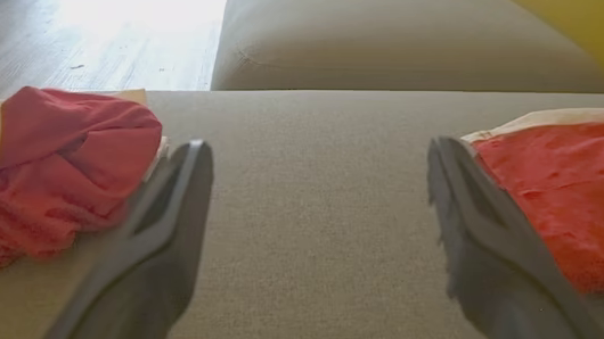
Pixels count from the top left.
Query: Pick the farther one: the spot at 462,72 or the spot at 241,282.
Result: spot at 462,72
Query: Q: distance between the spot at 241,282 and the spot at 409,158, in millimeters? Number only.
Result: 174
Query: Say the depth of the spot at 601,256. Answer in millimeters. Number only.
Result: 288
Query: Taking depth into account, what's the distance between the spot at 462,72 and the spot at 374,234, in millimeters? Number only.
Result: 474
Query: For the spot at 374,234 and the spot at 160,257, whose distance to the camera is larger?
Result: spot at 374,234
